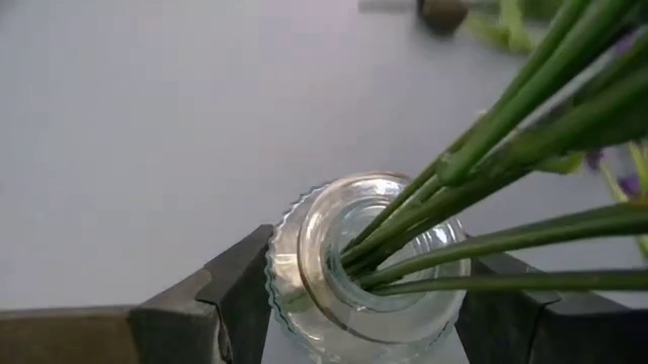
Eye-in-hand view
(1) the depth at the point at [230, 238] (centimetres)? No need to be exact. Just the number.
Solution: 19
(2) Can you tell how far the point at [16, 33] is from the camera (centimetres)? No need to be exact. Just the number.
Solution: 21
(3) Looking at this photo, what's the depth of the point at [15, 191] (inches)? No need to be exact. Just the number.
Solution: 7
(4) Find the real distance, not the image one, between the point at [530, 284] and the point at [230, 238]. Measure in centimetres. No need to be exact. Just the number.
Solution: 16
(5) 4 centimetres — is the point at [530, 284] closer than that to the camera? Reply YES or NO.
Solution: NO
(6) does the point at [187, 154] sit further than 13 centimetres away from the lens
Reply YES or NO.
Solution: YES
